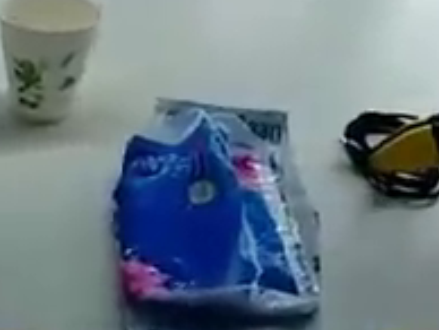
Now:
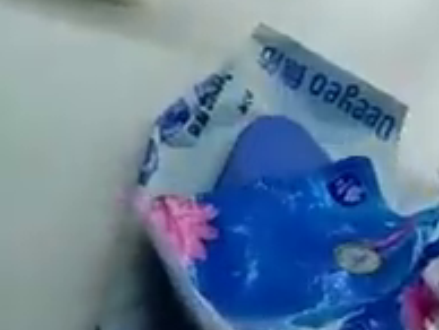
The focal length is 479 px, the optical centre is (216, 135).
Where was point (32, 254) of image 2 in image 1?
[68, 309]
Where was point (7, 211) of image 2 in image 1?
[41, 290]
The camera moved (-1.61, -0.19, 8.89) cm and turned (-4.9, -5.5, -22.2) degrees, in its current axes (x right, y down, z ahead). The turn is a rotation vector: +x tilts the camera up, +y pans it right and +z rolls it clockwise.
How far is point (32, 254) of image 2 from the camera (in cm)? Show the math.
Match in image 1: (68, 309)
Lens distortion: too large to triangulate
Depth by eye ≈ 15.7 cm
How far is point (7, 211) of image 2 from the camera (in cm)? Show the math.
Match in image 1: (41, 290)
Lens distortion: too large to triangulate
Depth by eye ≈ 16.2 cm
